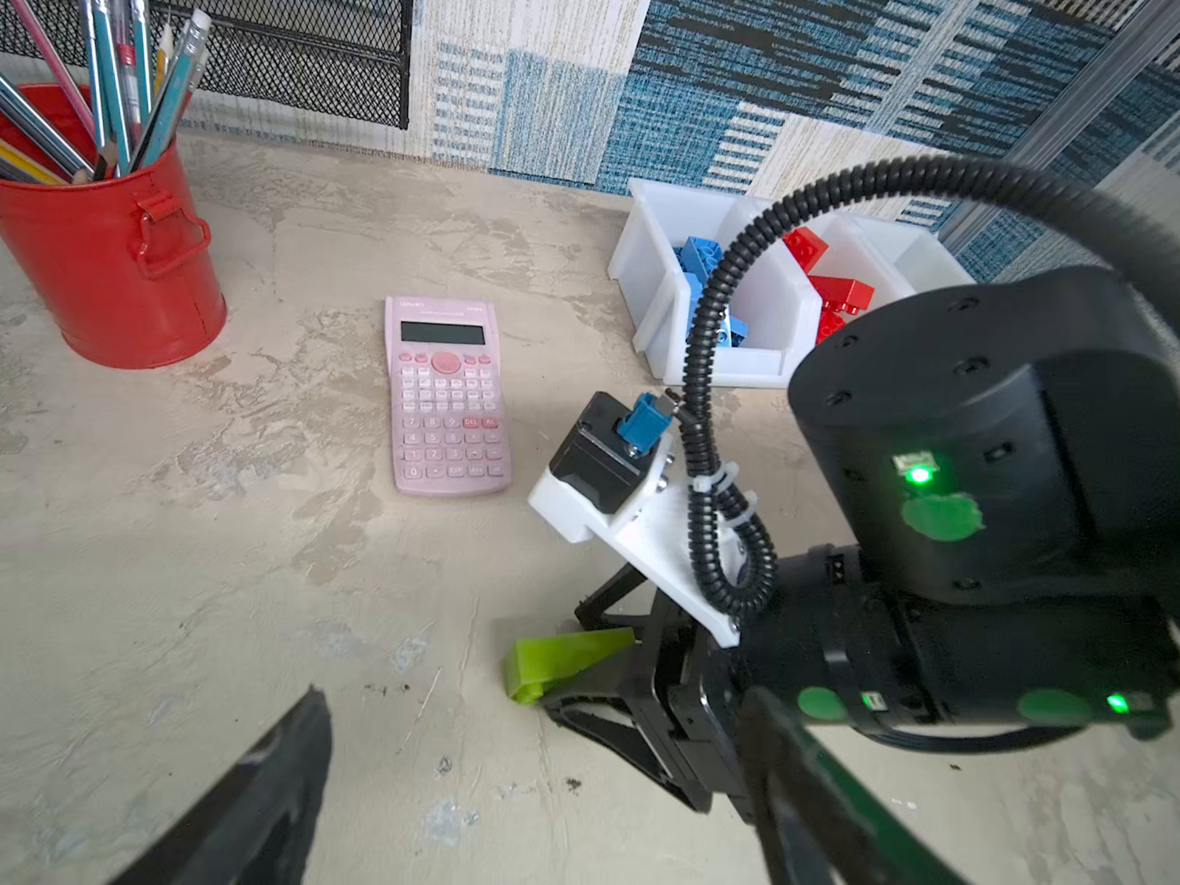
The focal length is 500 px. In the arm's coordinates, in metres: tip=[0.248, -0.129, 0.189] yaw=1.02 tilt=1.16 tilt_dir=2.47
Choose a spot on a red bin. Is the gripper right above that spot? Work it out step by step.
Red bin: at (107, 244)
Spot straight below the gripper: (434, 796)
Offset right in the image ≈ -0.195 m
Offset up in the image ≈ 0.207 m
Image right, in the arm's axes = (cos(yaw), sin(yaw)) = (cos(1.02), sin(1.02)) = (0.523, 0.852)
Image up, in the arm's axes = (-sin(yaw), cos(yaw)) = (-0.852, 0.523)
Move = offset right × image right + offset up × image up = -0.195 × (0.523, 0.852) + 0.207 × (-0.852, 0.523) = (-0.278, -0.058) m
New position = tip + move = (0.248, -0.129) + (-0.278, -0.058) = (-0.030, -0.187) m
Length of the move = √((-0.278)² + (-0.058)²) = 0.284 m
Lined up (within 0.02 m)? 0.284 ≥ 0.02, so no
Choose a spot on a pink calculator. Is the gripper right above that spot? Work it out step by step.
Pink calculator: at (441, 336)
Spot straight below the gripper: (434, 796)
Offset right in the image ≈ -0.026 m
Offset up in the image ≈ 0.259 m
Image right, in the arm's axes = (cos(yaw), sin(yaw)) = (cos(1.02), sin(1.02)) = (0.523, 0.852)
Image up, in the arm's axes = (-sin(yaw), cos(yaw)) = (-0.852, 0.523)
Move = offset right × image right + offset up × image up = -0.026 × (0.523, 0.852) + 0.259 × (-0.852, 0.523) = (-0.234, 0.113) m
New position = tip + move = (0.248, -0.129) + (-0.234, 0.113) = (0.014, -0.016) m
Length of the move = √((-0.234)² + 0.113²) = 0.260 m
Lined up (within 0.02 m)? 0.260 ≥ 0.02, so no
